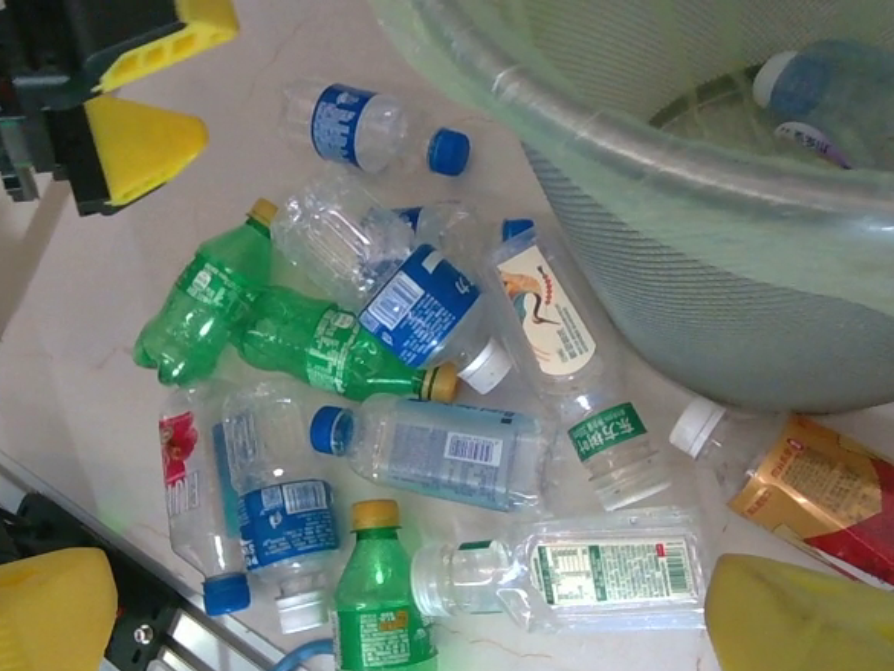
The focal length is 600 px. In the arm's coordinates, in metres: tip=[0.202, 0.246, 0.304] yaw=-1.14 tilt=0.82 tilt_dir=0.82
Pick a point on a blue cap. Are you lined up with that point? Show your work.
Blue cap: at (447, 145)
Where the gripper would land if it went straight down: (581, 552)
Offset right in the image ≈ -0.073 m
Offset up in the image ≈ 0.265 m
Image right, in the arm's axes = (cos(yaw), sin(yaw)) = (cos(-1.14), sin(-1.14)) = (0.418, -0.909)
Image up, in the arm's axes = (-sin(yaw), cos(yaw)) = (0.909, 0.418)
Move = offset right × image right + offset up × image up = -0.073 × (0.418, -0.909) + 0.265 × (0.909, 0.418) = (0.210, 0.177) m
Goal = tip + move = (0.202, 0.246) + (0.210, 0.177) = (0.412, 0.423) m
Length of the move = √(0.210² + 0.177²) = 0.275 m
Lined up (within 0.02 m)? 0.275 ≥ 0.02, so no
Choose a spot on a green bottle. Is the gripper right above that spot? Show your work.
Green bottle: at (382, 638)
Where the gripper would land if it went straight down: (581, 552)
Offset right in the image ≈ -0.109 m
Offset up in the image ≈ -0.048 m
Image right, in the arm's axes = (cos(yaw), sin(yaw)) = (cos(-1.14), sin(-1.14)) = (0.418, -0.909)
Image up, in the arm's axes = (-sin(yaw), cos(yaw)) = (0.909, 0.418)
Move = offset right × image right + offset up × image up = -0.109 × (0.418, -0.909) + (-0.048) × (0.909, 0.418) = (-0.089, 0.079) m
Goal = tip + move = (0.202, 0.246) + (-0.089, 0.079) = (0.113, 0.325) m
Length of the move = √((-0.089)² + 0.079²) = 0.119 m
Lined up (within 0.02 m)? 0.119 ≥ 0.02, so no
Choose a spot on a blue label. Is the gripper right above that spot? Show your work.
Blue label: at (413, 314)
Where the gripper would land if it went straight down: (581, 552)
Offset right in the image ≈ -0.079 m
Offset up in the image ≈ 0.125 m
Image right, in the arm's axes = (cos(yaw), sin(yaw)) = (cos(-1.14), sin(-1.14)) = (0.418, -0.909)
Image up, in the arm's axes = (-sin(yaw), cos(yaw)) = (0.909, 0.418)
Move = offset right × image right + offset up × image up = -0.079 × (0.418, -0.909) + 0.125 × (0.909, 0.418) = (0.081, 0.124) m
Goal = tip + move = (0.202, 0.246) + (0.081, 0.124) = (0.283, 0.370) m
Length of the move = √(0.081² + 0.124²) = 0.148 m
Lined up (within 0.02 m)? 0.148 ≥ 0.02, so no
